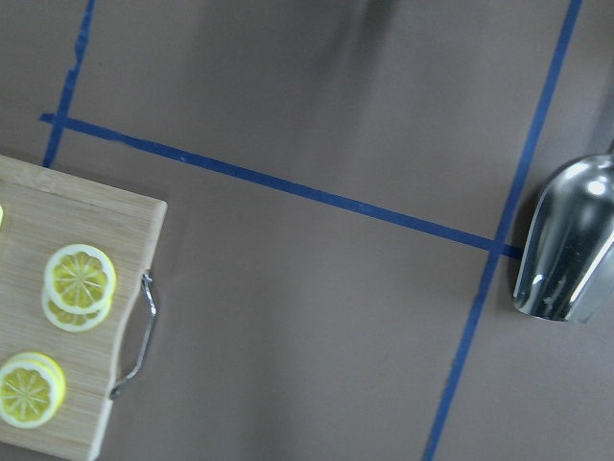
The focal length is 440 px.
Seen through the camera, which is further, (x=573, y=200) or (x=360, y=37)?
(x=360, y=37)

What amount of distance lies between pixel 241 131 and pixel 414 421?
0.996 feet

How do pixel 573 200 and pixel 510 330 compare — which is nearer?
pixel 573 200

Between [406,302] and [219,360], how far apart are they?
17.6 centimetres

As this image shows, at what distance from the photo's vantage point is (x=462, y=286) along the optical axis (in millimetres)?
397

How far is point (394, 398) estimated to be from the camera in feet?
1.318

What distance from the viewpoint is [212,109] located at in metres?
0.389

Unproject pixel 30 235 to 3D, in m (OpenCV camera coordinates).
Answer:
(-0.237, 0.006, 0.378)

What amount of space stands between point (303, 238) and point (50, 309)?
224 mm

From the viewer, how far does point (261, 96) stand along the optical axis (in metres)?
0.389

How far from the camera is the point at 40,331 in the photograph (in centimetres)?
38.1

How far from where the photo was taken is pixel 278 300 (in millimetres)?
397

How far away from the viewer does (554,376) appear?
0.401 metres

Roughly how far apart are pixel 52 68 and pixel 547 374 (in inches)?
20.38

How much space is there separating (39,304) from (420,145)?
1.173 ft

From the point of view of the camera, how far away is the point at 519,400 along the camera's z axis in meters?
0.402

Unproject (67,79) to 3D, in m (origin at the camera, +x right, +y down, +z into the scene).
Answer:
(-0.211, -0.131, 0.388)

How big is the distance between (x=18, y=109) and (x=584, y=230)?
0.493 meters

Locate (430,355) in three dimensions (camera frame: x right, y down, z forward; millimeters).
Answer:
(110, 114, 400)

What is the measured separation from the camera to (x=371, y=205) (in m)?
0.393

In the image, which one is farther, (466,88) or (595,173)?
(466,88)
